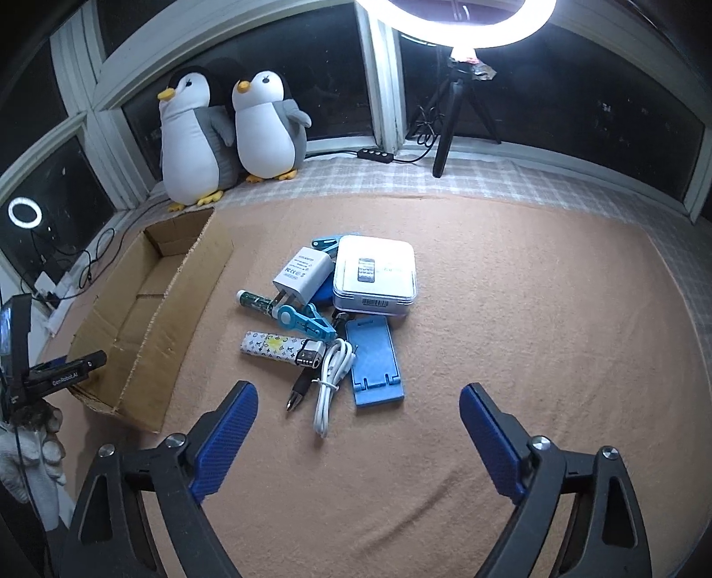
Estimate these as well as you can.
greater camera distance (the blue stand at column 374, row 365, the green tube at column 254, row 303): green tube
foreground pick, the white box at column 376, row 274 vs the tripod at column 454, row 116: white box
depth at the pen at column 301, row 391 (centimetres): 20.3
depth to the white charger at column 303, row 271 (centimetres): 23.6
